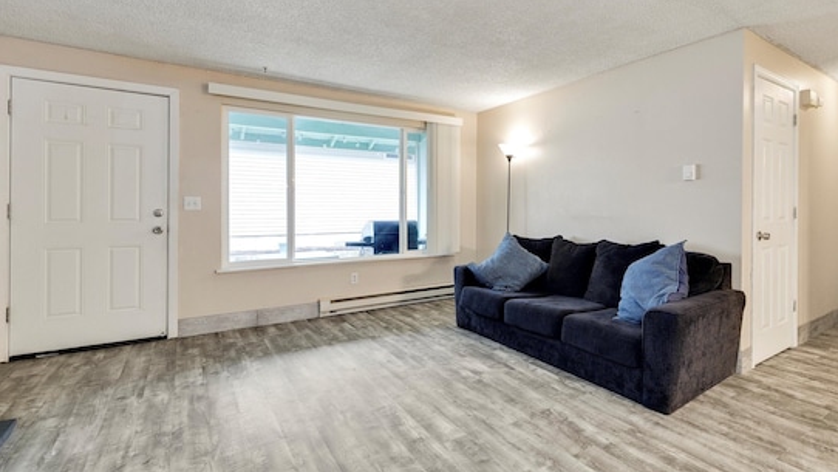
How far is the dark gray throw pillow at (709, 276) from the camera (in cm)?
290.3
